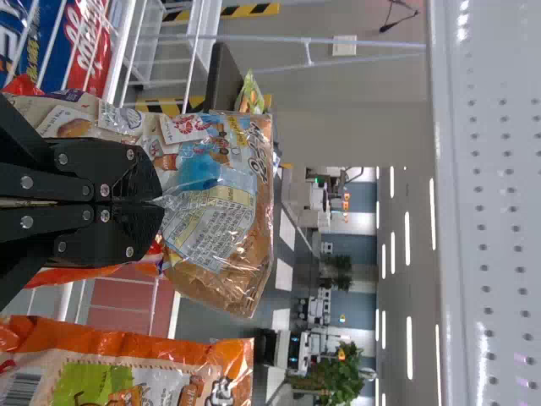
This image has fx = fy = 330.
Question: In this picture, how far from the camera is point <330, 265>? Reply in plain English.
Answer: 868.1 cm, roughly.

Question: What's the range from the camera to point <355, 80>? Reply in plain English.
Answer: Close to 162.3 cm.

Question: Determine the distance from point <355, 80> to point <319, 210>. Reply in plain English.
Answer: Approximately 643.2 cm.

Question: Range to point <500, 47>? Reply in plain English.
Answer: Around 29.9 cm.

